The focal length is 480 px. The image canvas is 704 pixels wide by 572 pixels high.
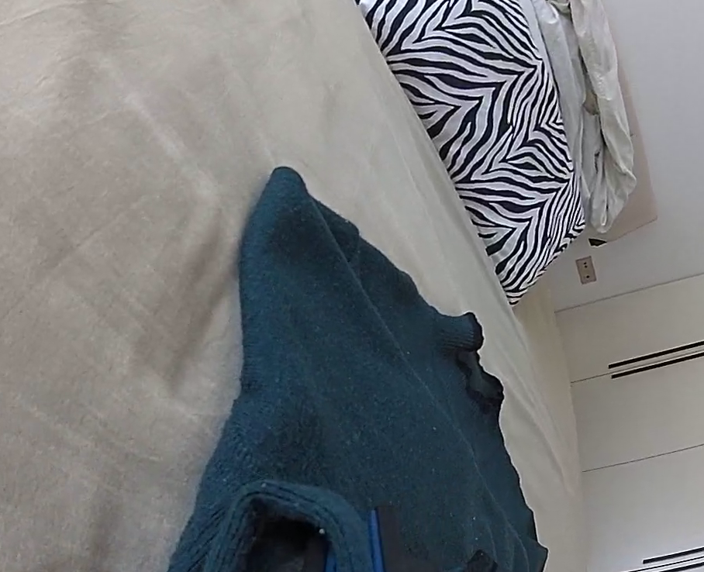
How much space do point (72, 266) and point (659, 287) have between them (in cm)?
265.3

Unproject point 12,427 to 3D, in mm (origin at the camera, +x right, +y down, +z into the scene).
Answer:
(-74, 26, 80)

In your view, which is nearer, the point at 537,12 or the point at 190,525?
the point at 190,525

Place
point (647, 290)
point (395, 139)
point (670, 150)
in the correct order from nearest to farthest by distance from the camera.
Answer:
point (395, 139), point (670, 150), point (647, 290)

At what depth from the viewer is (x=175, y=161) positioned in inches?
6.23

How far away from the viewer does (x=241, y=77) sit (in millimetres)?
224

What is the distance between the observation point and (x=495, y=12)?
24.12 inches

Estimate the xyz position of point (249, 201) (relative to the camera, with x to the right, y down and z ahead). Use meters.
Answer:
(-0.042, -0.036, 0.196)

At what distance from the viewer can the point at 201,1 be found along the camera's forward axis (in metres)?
0.212

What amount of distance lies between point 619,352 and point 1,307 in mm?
2427

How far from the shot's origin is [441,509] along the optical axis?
8.83 inches

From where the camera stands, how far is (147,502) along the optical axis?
0.106 m

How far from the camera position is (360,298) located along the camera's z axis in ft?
0.757

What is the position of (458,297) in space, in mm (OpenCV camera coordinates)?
(104, 9, 458)

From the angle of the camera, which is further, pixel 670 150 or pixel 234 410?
pixel 670 150

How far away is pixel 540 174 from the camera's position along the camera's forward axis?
2.478 ft

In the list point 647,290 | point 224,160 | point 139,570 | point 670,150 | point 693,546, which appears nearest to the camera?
point 139,570

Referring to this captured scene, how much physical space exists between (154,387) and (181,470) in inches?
0.98

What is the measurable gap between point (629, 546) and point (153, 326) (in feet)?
6.515

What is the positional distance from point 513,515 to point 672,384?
1899 mm

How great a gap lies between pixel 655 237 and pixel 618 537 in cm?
140.2

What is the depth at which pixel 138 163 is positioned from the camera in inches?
5.55
